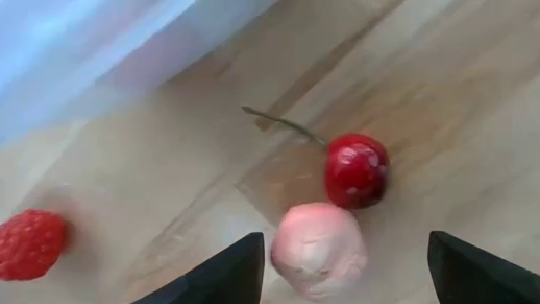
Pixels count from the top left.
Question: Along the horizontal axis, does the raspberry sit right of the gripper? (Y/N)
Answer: N.

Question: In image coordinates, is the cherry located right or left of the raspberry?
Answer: right

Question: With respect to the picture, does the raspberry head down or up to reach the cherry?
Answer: up

